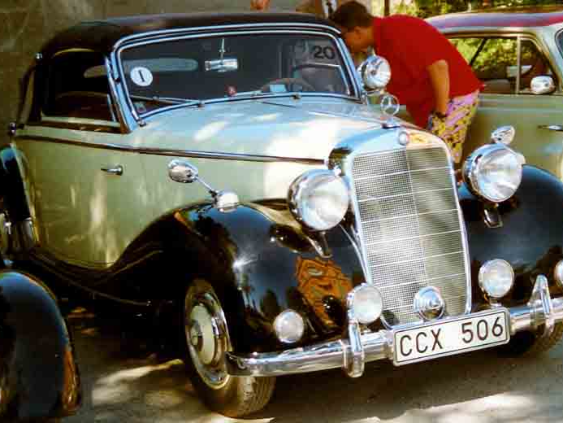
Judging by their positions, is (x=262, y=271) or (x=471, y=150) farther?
(x=471, y=150)

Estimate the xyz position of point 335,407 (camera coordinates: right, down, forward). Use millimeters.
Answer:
(235, 857, 4506)

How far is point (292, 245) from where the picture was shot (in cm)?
416

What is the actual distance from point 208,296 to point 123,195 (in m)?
1.31

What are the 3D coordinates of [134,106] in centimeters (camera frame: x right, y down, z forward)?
(-76, -54, 535)

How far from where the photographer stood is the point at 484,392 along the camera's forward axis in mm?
4552

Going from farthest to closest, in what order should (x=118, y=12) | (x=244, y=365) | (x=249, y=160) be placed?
(x=118, y=12), (x=249, y=160), (x=244, y=365)

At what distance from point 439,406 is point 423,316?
0.42 m

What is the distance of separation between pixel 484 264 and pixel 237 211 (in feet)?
3.59

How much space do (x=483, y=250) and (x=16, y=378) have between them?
211 centimetres

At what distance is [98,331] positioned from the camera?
593cm

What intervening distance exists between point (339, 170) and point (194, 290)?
2.60ft

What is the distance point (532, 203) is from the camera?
4671mm

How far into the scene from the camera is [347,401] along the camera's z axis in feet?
14.9

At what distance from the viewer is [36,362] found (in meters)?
3.47

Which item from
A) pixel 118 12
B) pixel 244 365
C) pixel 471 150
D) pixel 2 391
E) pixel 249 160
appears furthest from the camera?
pixel 118 12

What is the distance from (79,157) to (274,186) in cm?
148

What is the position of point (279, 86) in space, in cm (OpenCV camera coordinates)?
(-1, -68, 556)

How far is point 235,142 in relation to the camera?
4861mm

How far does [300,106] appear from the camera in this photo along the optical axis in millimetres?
5288

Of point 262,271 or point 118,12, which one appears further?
point 118,12

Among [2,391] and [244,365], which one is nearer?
[2,391]

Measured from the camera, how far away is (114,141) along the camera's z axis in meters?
5.39
